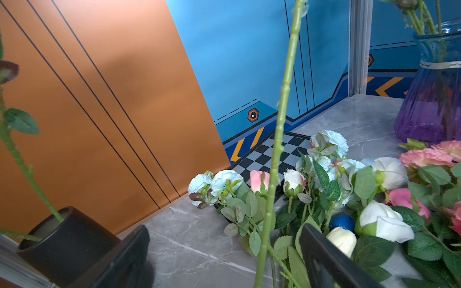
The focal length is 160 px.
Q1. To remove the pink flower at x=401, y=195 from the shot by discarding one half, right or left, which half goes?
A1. right

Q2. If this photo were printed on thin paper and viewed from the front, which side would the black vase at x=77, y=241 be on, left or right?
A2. left

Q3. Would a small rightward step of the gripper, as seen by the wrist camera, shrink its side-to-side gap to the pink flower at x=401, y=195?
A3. yes

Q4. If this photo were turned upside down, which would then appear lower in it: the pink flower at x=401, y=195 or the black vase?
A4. the pink flower

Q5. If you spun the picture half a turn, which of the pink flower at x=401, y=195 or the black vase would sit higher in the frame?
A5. the black vase

